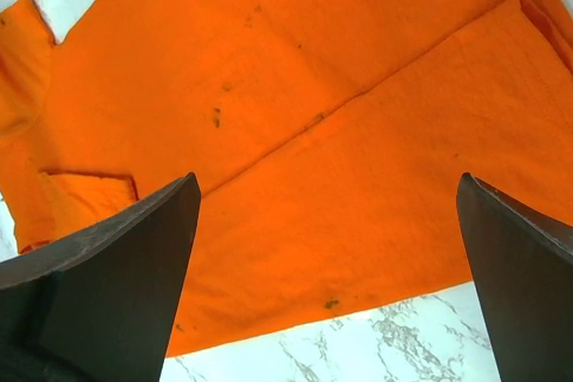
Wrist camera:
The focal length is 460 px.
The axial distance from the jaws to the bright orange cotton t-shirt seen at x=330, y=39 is one hundred forty-three millimetres.
